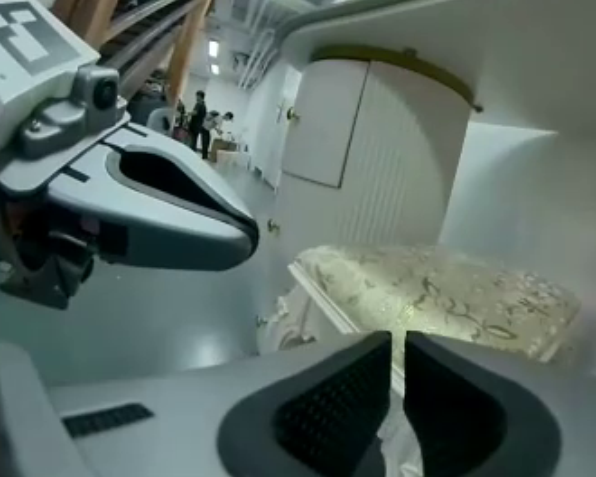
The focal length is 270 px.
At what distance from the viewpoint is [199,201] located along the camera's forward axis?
7.16 inches

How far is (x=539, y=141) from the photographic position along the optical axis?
1.580ft

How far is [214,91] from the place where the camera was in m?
5.533

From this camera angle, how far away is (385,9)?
275mm

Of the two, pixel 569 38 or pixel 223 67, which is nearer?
pixel 569 38

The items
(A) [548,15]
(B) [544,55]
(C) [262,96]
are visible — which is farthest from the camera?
(C) [262,96]

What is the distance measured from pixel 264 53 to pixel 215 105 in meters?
1.635

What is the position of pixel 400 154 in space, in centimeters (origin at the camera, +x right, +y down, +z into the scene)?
(16.9, -14.5, 43.0)

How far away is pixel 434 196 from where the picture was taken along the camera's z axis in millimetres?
476

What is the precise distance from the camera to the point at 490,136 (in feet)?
2.085

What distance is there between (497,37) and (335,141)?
1.011 feet

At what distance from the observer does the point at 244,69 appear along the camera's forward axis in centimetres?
525.6

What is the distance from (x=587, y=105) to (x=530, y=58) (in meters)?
0.183

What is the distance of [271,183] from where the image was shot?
12.414 ft

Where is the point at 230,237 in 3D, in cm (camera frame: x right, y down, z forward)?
(-3.5, 0.0, 14.7)

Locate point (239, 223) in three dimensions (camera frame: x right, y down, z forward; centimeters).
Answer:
(-3.3, -0.8, 16.2)

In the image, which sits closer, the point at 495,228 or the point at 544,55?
the point at 544,55

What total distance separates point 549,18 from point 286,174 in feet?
1.662

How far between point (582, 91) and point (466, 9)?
25.3 cm

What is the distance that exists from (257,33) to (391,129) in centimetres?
501.6

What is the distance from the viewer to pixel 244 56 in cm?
511.0

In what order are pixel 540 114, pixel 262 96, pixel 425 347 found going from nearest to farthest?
pixel 425 347 < pixel 540 114 < pixel 262 96

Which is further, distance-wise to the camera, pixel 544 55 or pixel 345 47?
pixel 345 47
